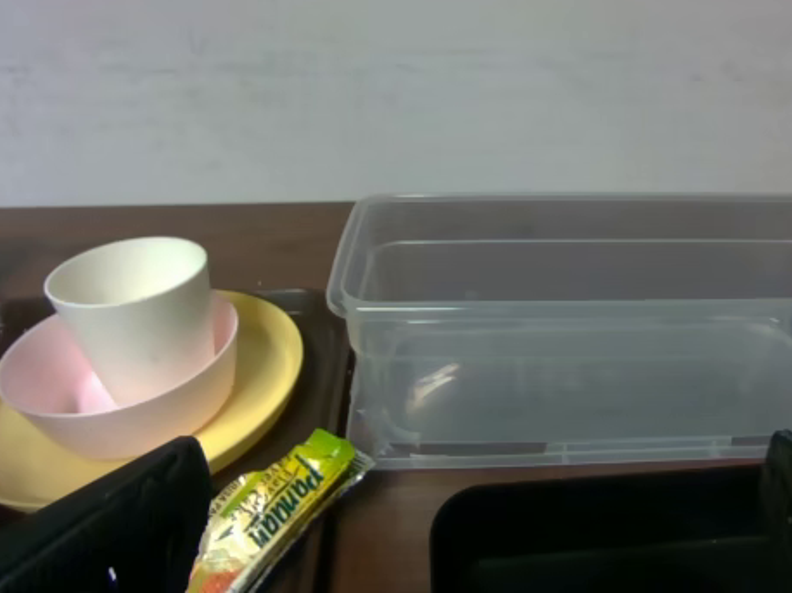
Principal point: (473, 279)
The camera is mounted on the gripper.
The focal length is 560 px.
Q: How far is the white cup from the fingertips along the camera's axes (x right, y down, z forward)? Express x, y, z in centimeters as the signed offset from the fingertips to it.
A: (-19.7, -3.8, 22.6)
